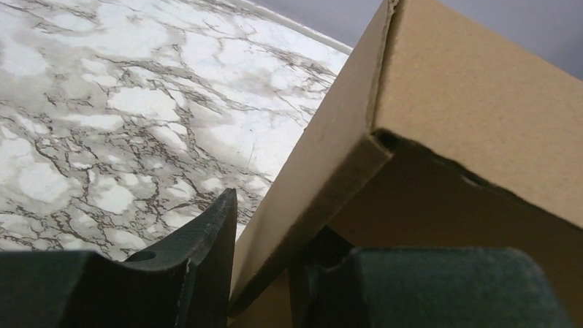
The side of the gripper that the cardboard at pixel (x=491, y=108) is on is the right.
